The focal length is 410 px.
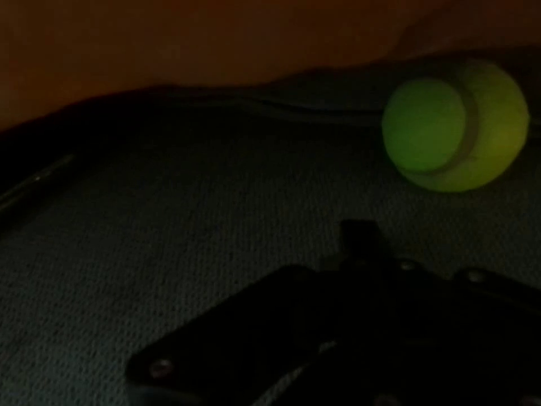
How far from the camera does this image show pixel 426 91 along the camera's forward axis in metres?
0.179

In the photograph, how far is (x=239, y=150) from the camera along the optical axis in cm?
24.0

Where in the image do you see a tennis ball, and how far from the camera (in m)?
(455, 127), 0.173 m

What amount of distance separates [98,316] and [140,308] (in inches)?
0.72

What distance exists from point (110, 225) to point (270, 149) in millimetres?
95

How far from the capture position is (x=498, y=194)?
19.2cm

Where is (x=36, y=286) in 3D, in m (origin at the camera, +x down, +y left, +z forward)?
(0.039, 0.108, 0.195)

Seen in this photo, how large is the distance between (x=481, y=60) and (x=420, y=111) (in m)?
0.034

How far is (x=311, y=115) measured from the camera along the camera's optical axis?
0.784ft

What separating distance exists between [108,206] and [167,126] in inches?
2.63

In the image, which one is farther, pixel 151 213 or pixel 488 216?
pixel 151 213

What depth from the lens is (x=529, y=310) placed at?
0.105m

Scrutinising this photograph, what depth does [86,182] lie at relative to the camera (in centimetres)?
24.3

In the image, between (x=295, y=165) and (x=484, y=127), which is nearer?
(x=484, y=127)

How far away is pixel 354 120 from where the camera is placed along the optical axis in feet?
0.760

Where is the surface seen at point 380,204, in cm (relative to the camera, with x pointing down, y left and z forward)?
(0.1, -5.3, 19.9)

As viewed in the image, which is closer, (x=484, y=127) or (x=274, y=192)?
(x=484, y=127)

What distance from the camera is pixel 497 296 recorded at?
11.1cm
